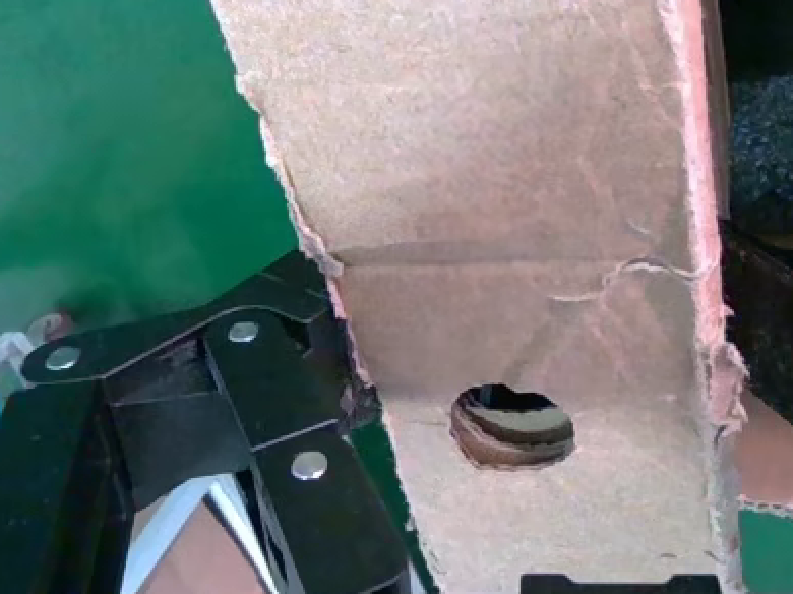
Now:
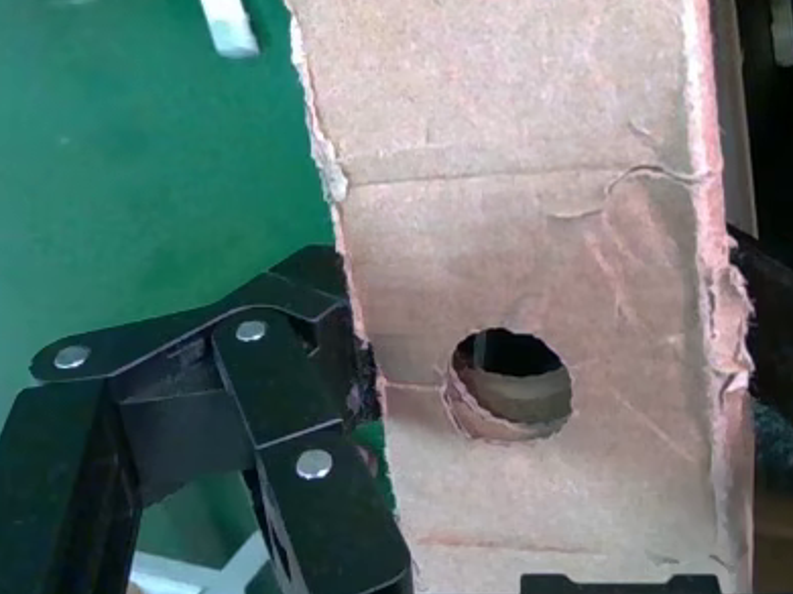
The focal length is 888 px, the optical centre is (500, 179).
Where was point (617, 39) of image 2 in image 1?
moved
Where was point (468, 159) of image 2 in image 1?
moved
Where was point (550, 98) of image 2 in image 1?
moved
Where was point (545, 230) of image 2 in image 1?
moved
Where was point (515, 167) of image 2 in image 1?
moved
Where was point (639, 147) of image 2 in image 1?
moved
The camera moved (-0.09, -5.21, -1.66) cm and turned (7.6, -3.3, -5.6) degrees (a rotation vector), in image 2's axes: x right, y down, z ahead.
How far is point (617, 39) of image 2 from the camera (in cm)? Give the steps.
Same point in image 1: it moved, so can't triangulate
Depth ≈ 11.0 cm
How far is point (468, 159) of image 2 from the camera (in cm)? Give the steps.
Same point in image 1: it moved, so can't triangulate
Depth ≈ 12.1 cm
